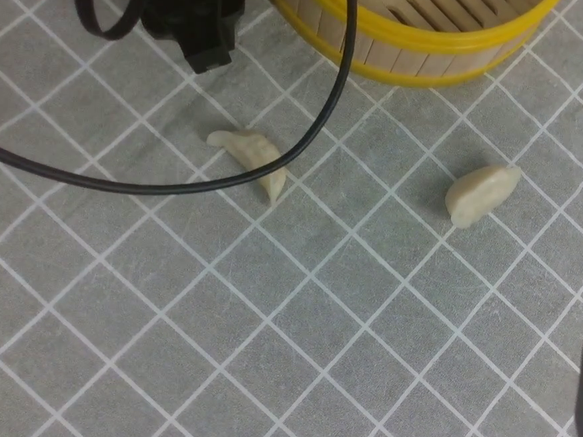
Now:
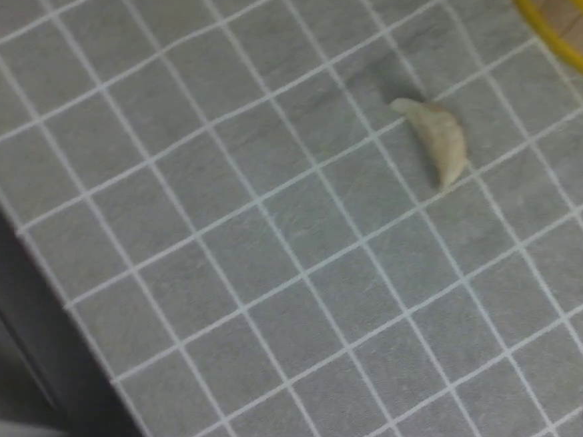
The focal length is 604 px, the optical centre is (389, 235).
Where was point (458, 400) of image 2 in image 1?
[333, 381]
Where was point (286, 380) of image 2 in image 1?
[169, 417]
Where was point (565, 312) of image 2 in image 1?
[404, 277]
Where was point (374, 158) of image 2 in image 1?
[204, 191]
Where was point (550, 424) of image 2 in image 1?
[417, 375]
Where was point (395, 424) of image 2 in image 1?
[282, 422]
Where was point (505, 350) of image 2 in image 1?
[362, 324]
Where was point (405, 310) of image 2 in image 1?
[265, 317]
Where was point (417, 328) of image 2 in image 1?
[280, 330]
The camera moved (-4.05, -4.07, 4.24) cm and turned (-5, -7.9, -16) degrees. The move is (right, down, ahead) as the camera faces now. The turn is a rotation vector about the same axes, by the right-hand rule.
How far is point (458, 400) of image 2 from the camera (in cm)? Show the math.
Match in image 1: (333, 381)
Lens distortion: small
Without the rotation = (333, 381) rotated by (5, 7.9, 16) degrees = (386, 317)
Parallax in y = 317 − 400 = -83 px
Pixels from centre = 317 − 235 = 82 px
Depth = (focal length × move down − pixels from centre × move ahead) ÷ parallax = (604 × (-4.07) − 82 × 4.24) ÷ (-83) = (-2458.28 − 347.68) ÷ (-83) = -2805.96 ÷ (-83) = 33.8 cm
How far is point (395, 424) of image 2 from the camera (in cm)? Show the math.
Match in image 1: (282, 422)
Lens distortion: small
Without the rotation = (282, 422) rotated by (5, 7.9, 16) degrees = (329, 340)
Parallax in y = 340 − 424 = -84 px
Pixels from centre = 340 − 235 = 105 px
Depth = (focal length × move down − pixels from centre × move ahead) ÷ parallax = (604 × (-4.07) − 105 × 4.24) ÷ (-84) = (-2458.28 − 445.2) ÷ (-84) = -2903.48 ÷ (-84) = 34.6 cm
